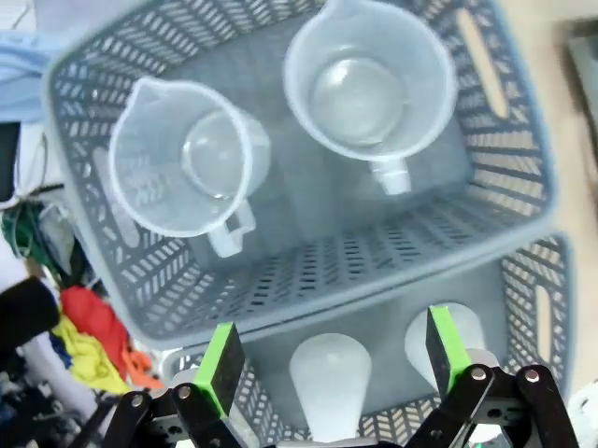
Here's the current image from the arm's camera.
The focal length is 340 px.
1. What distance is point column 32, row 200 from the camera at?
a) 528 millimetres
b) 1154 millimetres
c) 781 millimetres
b)
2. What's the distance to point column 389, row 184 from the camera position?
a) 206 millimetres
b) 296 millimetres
a)
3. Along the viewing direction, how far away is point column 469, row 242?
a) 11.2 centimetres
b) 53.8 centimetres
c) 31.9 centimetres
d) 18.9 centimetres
d)
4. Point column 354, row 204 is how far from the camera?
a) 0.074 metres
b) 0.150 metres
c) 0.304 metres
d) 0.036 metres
c)
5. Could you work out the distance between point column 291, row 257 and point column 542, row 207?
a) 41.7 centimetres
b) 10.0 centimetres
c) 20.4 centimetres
c)
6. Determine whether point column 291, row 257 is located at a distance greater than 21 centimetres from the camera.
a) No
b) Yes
b)
